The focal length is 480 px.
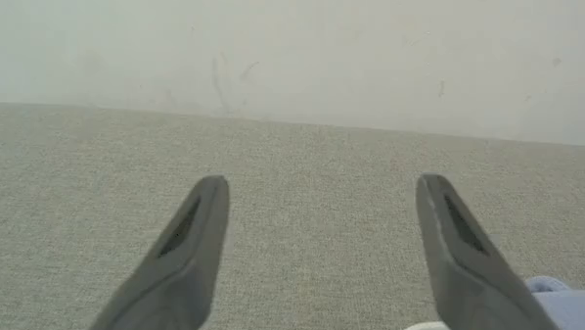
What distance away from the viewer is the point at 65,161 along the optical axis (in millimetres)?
376

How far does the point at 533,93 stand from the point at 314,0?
0.289 metres

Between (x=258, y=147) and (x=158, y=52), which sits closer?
(x=258, y=147)

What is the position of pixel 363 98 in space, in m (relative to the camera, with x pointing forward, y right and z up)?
(0.584, 0.086, 0.081)

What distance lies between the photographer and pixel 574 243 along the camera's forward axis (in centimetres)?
30.2

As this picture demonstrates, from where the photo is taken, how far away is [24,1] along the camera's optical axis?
0.552 m

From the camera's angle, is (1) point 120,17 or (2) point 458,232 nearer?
(2) point 458,232

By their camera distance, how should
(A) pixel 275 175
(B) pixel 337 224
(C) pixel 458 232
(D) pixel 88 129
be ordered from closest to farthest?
(C) pixel 458 232
(B) pixel 337 224
(A) pixel 275 175
(D) pixel 88 129

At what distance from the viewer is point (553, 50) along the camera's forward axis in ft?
1.726

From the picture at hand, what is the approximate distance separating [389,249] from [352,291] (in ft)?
0.138

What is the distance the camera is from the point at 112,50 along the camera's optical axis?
1.908 ft

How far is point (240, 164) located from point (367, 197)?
4.04 inches

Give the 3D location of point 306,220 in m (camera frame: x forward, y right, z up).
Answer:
(0.316, 0.009, -0.036)

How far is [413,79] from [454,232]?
19.96 inches

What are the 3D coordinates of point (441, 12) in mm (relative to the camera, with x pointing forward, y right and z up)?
(512, 165, 169)

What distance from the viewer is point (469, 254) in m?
0.078

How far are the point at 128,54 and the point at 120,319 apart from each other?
1.832 ft

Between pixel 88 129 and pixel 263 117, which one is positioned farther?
pixel 263 117

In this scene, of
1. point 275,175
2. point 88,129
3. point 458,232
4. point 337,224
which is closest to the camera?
point 458,232

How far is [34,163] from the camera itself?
0.373 m

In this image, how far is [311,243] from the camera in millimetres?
297

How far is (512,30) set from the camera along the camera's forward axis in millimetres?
517

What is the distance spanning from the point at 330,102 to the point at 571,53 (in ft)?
0.957
